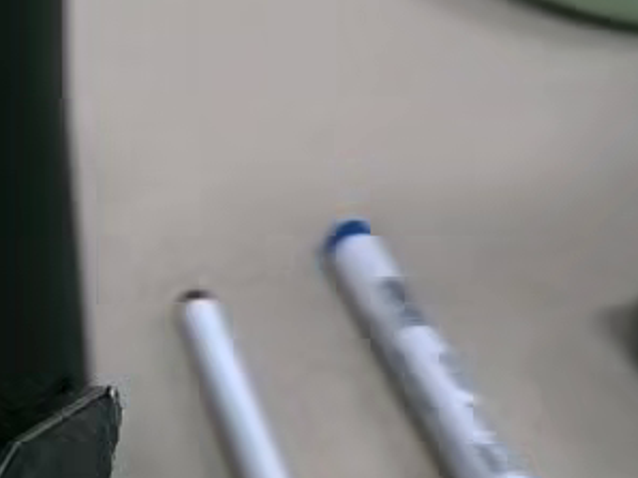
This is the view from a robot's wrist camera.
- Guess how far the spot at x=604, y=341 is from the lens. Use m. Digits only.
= 0.187
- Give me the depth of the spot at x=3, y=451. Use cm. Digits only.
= 7.3
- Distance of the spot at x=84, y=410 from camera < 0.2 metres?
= Yes.
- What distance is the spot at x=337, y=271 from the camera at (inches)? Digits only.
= 7.5
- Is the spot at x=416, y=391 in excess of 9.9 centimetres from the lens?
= Yes.
